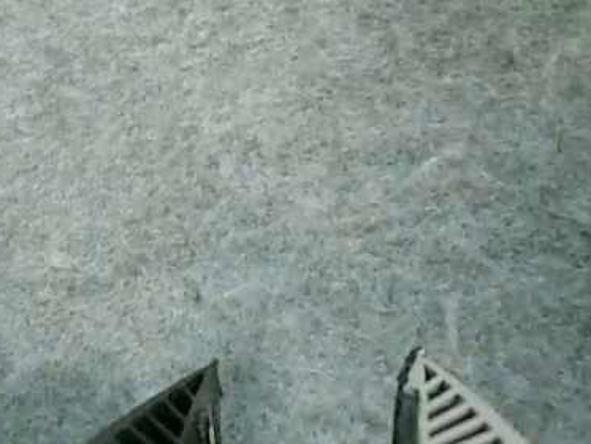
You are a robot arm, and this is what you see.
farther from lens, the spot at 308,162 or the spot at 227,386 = the spot at 308,162
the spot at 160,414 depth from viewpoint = 4.7 inches
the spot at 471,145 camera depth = 8.2 inches
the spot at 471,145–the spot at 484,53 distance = 1.4 inches
